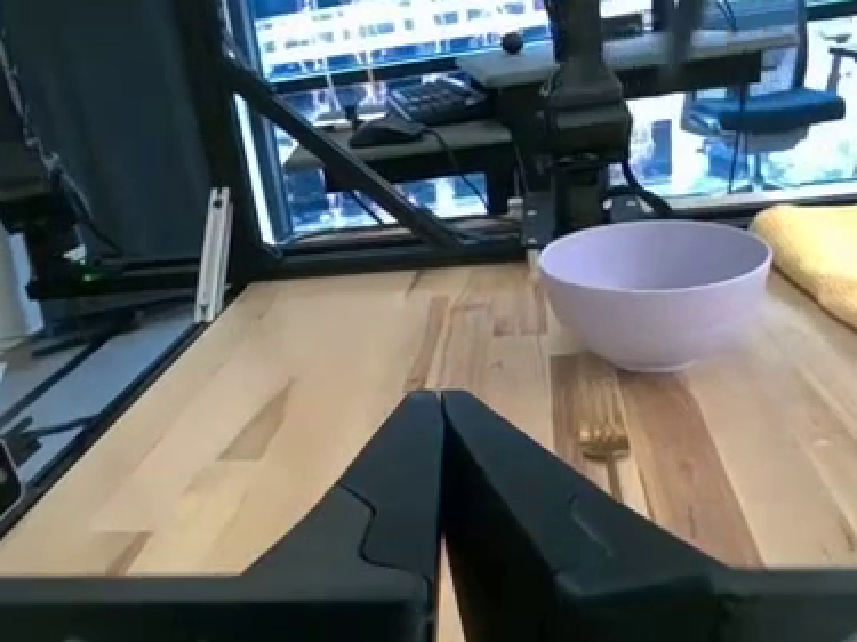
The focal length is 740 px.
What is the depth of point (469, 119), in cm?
125.4
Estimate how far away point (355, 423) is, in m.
0.50
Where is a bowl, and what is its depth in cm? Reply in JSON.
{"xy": [673, 259], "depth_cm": 55.7}
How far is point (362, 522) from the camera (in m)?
0.07
